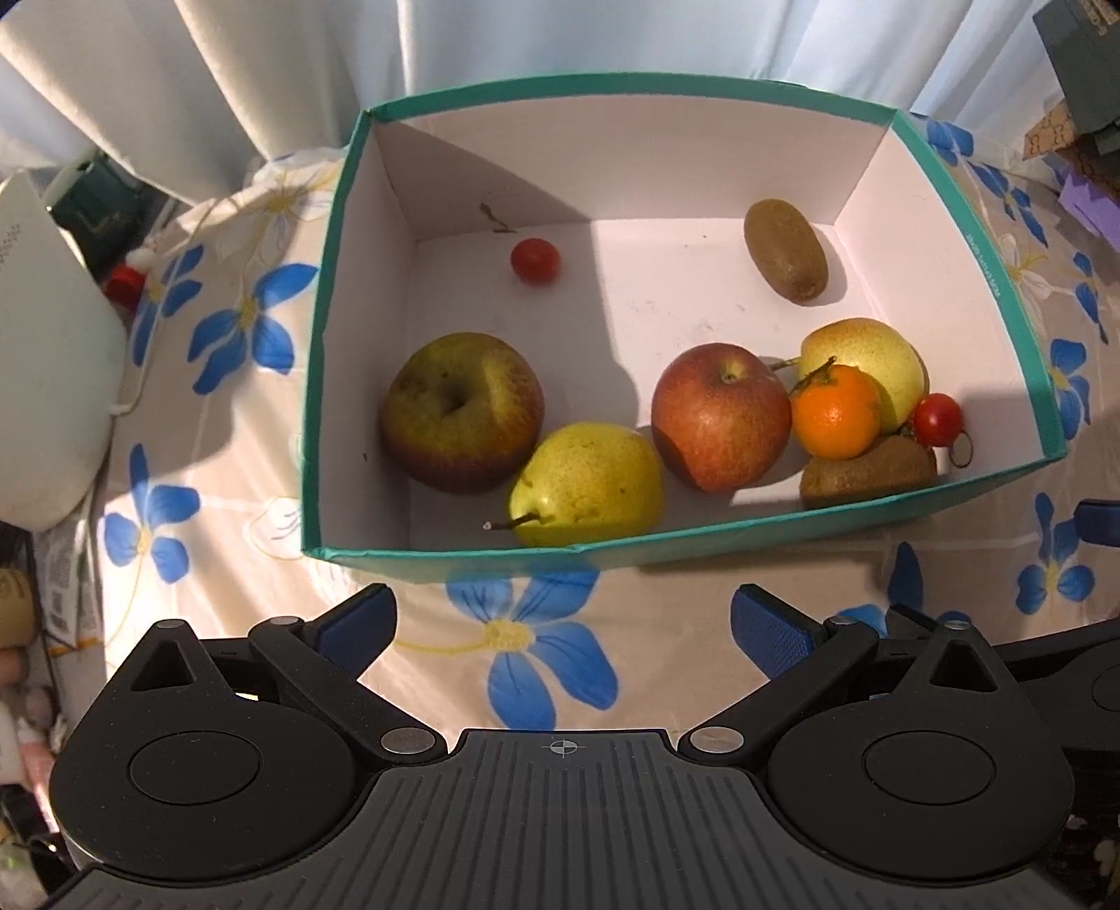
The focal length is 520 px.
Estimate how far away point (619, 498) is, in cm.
18.4
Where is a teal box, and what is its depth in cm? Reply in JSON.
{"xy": [328, 336], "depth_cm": 16.5}
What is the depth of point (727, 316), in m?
0.272
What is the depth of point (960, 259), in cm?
18.7
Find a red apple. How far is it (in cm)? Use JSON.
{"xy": [721, 416], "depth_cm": 19.7}
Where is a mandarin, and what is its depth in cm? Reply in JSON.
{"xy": [836, 410], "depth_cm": 18.7}
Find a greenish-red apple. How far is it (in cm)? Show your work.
Location: (461, 410)
Edge pixels: (409, 474), (518, 353)
Size in pixels = sqrt((518 - 409)^2 + (474 - 353)^2) = 163 px
True size: about 6.5 cm
Depth = focal length * true size / size in pixels = 520 * 6.5 / 163 = 20.7 cm
